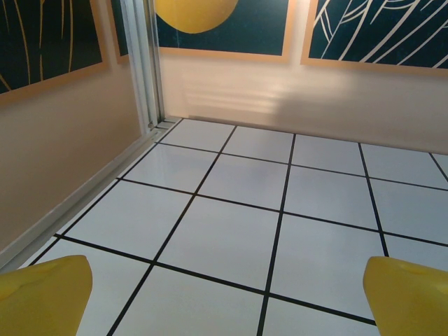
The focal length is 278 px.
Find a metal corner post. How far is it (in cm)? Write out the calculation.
Pixel: (143, 63)
Endpoints: (131, 67), (158, 63)
Apparent span = √((158 − 131)² + (67 − 63)²) = 27 px
Actual span ≈ 4.9 cm
Depth = focal length × actual span ÷ apparent span = 278 × 4.9 ÷ 27 = 50.5 cm
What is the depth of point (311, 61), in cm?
43.2
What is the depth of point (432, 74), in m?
0.394
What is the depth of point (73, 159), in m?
0.371
